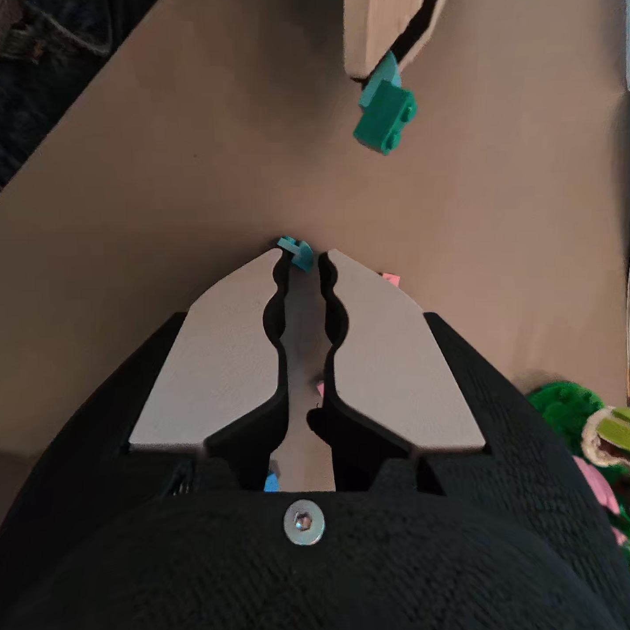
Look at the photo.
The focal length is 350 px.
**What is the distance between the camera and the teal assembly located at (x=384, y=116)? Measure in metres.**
0.090

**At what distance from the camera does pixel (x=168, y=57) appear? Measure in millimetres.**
119

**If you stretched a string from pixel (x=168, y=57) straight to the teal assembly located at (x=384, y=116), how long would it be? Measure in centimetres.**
8.8

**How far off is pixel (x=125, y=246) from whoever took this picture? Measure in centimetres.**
13.3

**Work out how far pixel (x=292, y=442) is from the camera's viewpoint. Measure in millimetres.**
168

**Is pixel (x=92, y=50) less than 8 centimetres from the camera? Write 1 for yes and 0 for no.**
0

